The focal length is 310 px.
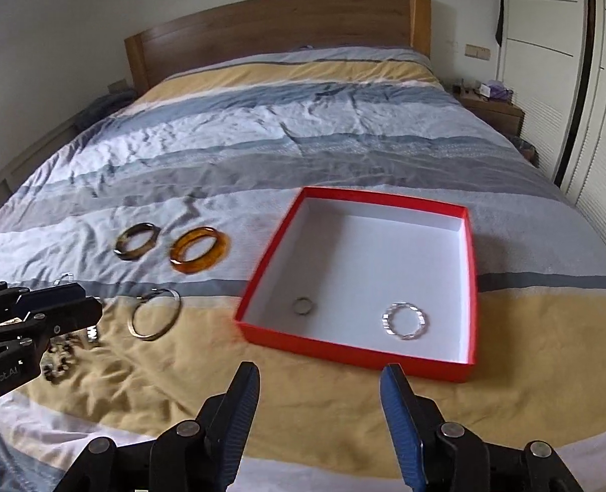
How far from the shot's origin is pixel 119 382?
0.249 m

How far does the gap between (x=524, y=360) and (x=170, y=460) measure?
29.0 centimetres

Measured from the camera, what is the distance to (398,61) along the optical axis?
1.245m

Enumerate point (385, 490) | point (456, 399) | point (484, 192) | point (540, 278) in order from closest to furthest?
point (385, 490) → point (456, 399) → point (540, 278) → point (484, 192)

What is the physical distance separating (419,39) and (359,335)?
1821mm

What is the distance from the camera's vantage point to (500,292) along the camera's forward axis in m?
0.276

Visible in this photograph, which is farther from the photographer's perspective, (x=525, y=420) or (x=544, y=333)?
(x=544, y=333)

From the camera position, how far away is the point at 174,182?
55.2 centimetres

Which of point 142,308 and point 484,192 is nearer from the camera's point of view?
point 142,308

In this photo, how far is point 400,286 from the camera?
0.305 m

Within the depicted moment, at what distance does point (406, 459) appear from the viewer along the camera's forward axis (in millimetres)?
66

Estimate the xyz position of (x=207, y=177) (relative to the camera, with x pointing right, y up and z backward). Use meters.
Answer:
(-0.177, 0.130, -0.548)

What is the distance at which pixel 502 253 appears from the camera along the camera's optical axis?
319 millimetres

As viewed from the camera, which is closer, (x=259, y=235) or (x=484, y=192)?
(x=259, y=235)

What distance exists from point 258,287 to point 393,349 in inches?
5.53

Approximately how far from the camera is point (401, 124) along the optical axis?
710 mm

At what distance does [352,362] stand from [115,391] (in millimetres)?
234

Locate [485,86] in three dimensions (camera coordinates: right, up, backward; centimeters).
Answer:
(102.6, 97.9, -140.0)

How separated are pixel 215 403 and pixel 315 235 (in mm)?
303

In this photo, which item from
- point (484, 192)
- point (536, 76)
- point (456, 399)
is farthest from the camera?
point (536, 76)

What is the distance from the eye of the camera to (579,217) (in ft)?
1.239

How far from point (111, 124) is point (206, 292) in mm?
1417

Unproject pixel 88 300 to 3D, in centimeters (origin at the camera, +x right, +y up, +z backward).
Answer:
(-13.6, -2.8, -15.8)
